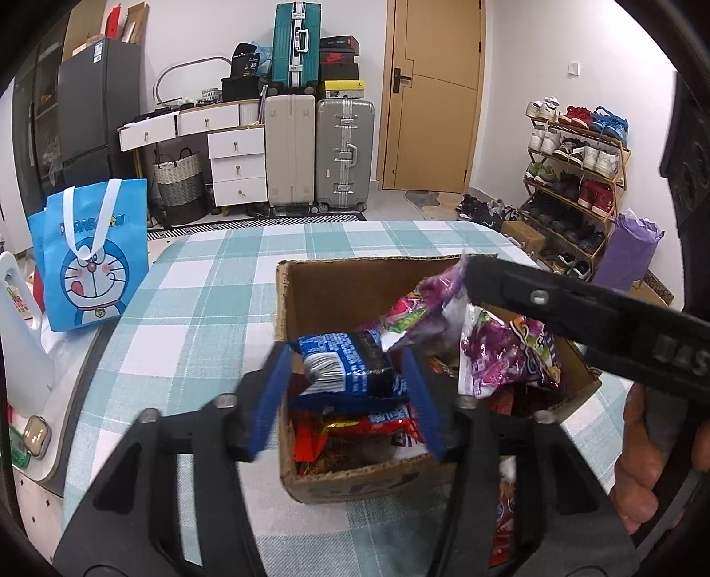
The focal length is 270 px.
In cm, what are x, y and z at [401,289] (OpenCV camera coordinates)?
(5.3, 1.0, 26.6)

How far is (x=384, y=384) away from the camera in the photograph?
14.3 centimetres

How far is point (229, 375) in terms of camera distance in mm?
273

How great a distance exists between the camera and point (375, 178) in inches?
104.83

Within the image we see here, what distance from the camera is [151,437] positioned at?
51 millimetres

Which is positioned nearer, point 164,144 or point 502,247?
point 502,247

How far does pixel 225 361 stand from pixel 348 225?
0.412 metres

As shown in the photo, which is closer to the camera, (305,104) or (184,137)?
(305,104)

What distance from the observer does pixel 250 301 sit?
1.248 ft

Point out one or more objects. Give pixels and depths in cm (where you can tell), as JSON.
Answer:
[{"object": "shoe rack", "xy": [576, 186]}, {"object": "table", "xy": [199, 289], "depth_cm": 39.5}, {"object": "bag", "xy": [88, 253]}, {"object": "suitcases", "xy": [322, 156], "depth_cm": 177.3}]

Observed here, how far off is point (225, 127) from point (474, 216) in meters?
2.034

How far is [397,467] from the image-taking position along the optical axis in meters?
0.103

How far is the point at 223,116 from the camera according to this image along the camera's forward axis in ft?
4.908

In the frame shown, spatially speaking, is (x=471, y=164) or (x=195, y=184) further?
(x=471, y=164)

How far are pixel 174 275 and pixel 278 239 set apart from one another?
0.724 feet

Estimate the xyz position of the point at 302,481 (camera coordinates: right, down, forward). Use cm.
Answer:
(-2.0, 9.0, 9.6)

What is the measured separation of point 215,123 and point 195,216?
2.404 ft

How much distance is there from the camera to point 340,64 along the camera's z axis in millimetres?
1579
